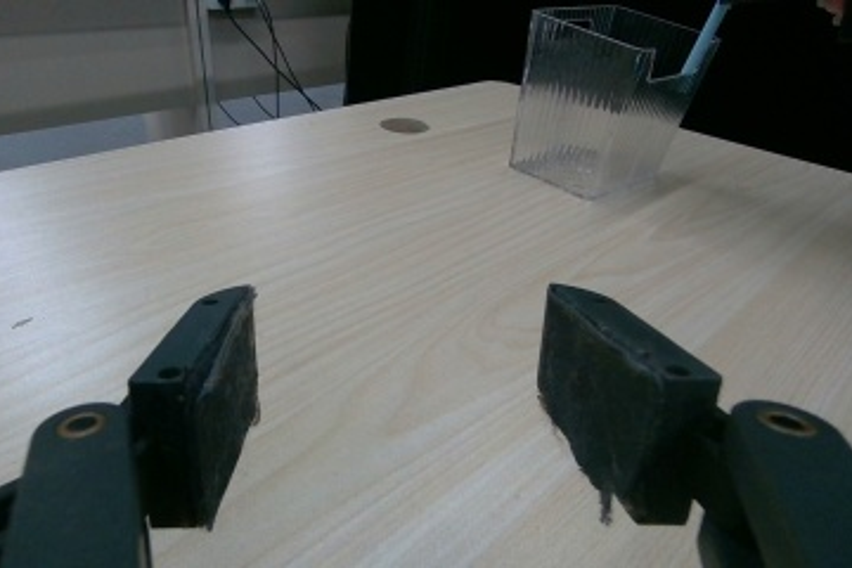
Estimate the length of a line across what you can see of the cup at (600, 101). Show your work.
Real span: about 12.2 cm
Edge pixels: (524, 77), (677, 126)
Span in pixels = sqrt((677 - 524)^2 + (126 - 77)^2) = 161 px
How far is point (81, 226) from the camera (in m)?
0.313
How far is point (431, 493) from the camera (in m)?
0.175
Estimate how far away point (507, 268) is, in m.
0.295
